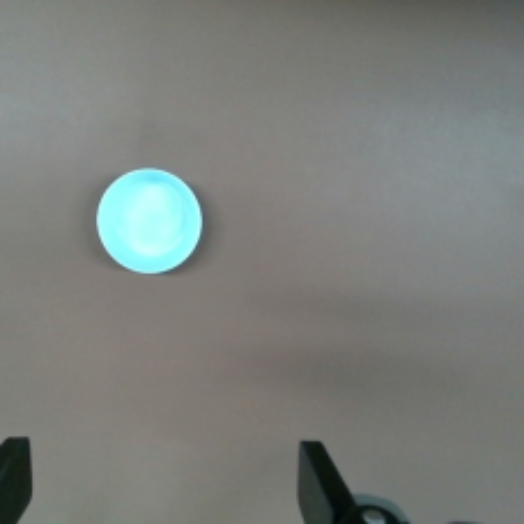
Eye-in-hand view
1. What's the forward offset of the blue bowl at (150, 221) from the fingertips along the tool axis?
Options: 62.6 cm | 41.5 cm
41.5 cm
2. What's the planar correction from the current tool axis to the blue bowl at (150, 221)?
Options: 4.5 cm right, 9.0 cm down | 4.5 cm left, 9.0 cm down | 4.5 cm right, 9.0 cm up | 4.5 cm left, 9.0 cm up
4.5 cm left, 9.0 cm up
